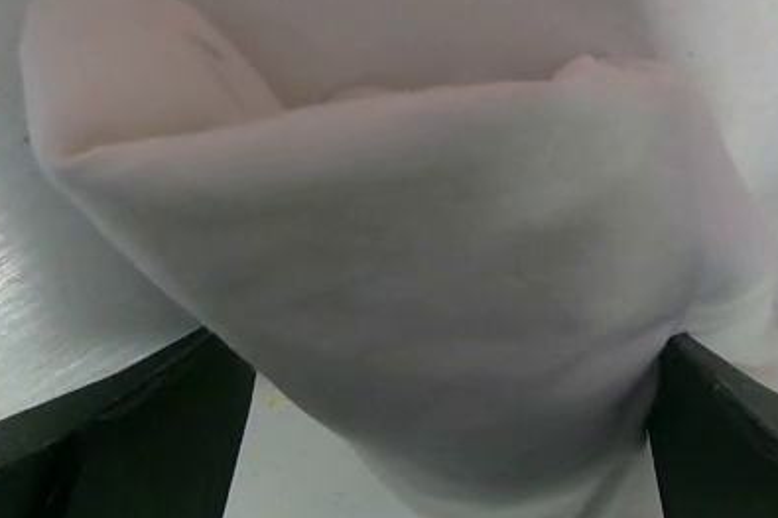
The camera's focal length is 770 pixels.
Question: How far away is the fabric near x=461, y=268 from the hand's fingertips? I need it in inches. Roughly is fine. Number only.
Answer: 1

